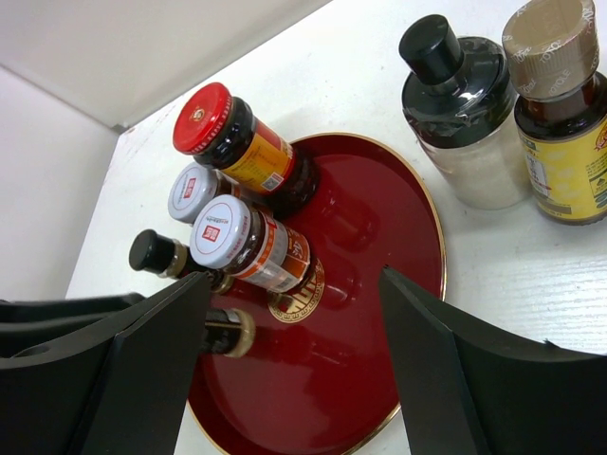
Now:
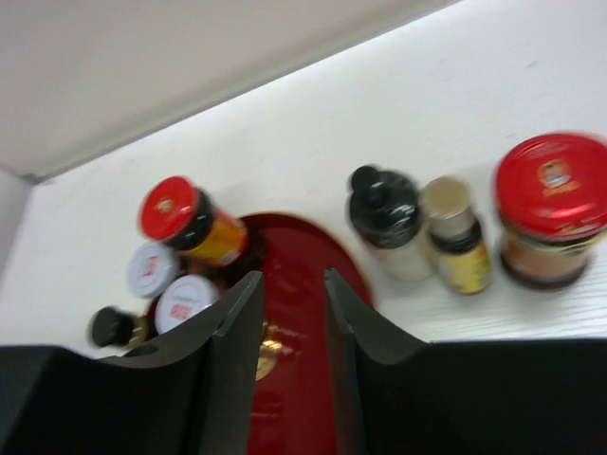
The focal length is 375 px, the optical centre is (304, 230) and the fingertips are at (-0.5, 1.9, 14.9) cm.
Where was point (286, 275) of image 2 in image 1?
[344, 214]
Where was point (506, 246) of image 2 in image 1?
out of view
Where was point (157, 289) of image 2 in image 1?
[193, 211]
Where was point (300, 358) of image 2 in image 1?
[355, 307]
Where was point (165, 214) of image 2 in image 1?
[196, 124]
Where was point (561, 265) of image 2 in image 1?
out of view
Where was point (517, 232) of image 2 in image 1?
out of view
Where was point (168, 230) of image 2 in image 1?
[197, 140]
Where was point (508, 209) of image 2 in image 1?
out of view
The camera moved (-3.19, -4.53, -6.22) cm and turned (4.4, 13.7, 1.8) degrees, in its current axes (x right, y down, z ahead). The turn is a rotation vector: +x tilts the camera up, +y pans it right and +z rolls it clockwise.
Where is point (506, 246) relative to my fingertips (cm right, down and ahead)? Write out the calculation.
Same point in image 1: out of view, so can't triangulate
Estimated depth ≈ 26.4 cm
Right of the camera ≈ 14.4 cm
Down from the camera ≈ 1.2 cm
From the fingertips = (right, down, depth) − fingertips = (14.4, 1.2, 26.4) − (-0.5, 1.9, 14.9) = (14.9, -0.7, 11.5) cm
Would closing now pinch that exact spot? no
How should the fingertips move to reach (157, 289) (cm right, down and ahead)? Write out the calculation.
Same point in image 1: (193, 211)
Lens distortion: small
With the camera's turn undone = (193, 211) rotated by (-4.4, -13.7, -1.8) degrees = (86, 245)
Disparity in x = 86 − 157 = -71 px
Pixels from centre = 86 − 304 = -218 px
Depth = (focal length × move right − pixels from centre × move ahead) / disparity = (375 × (-3.19) − (-218) × (-6.22)) / (-71) = (-1196.25 − 1355.96) / (-71) = -2552.21 / (-71) = 35.9 cm
Right of the camera = (x − centre x) × depth / focal length = (157 − 304) × 35.9 / 375 = -14.1 cm
Down from the camera = (y − centre y) × depth / focal length = (289 − 230) × 35.9 / 375 = 5.6 cm
From the fingertips = (right, down, depth) − fingertips = (-14.1, 5.6, 35.9) − (-0.5, 1.9, 14.9) = (-13.6, 3.7, 21.0) cm
Would closing now pinch that exact spot? no
